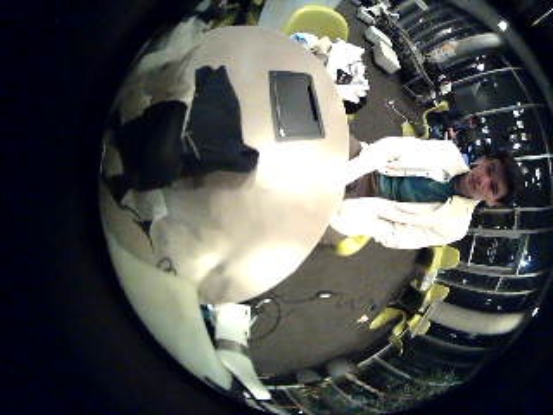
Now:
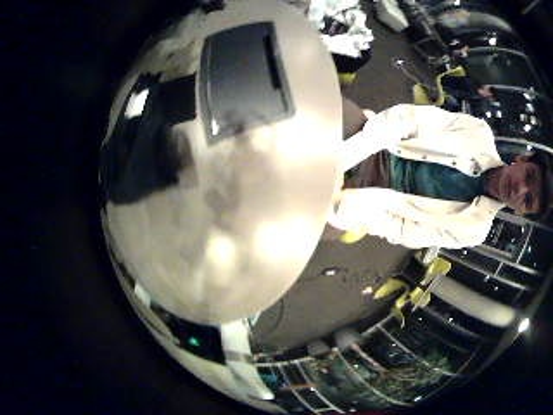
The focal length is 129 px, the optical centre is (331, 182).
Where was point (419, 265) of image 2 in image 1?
[416, 293]
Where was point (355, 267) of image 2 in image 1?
[350, 293]
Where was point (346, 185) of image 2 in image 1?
[346, 197]
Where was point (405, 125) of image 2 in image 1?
[390, 151]
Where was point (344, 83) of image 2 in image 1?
[349, 121]
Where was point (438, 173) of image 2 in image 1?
[417, 184]
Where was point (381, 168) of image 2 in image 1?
[373, 185]
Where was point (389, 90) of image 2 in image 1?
[382, 128]
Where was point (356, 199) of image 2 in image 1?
[354, 208]
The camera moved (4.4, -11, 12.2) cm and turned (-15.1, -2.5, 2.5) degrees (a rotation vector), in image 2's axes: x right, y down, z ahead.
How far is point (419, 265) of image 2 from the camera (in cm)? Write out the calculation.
Same point in image 1: (416, 293)
Lens distortion: too large to triangulate
Depth by eye ≈ 207.2 cm
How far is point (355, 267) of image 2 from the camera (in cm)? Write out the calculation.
Same point in image 1: (350, 293)
Lens distortion: too large to triangulate
Depth by eye ≈ 139.5 cm
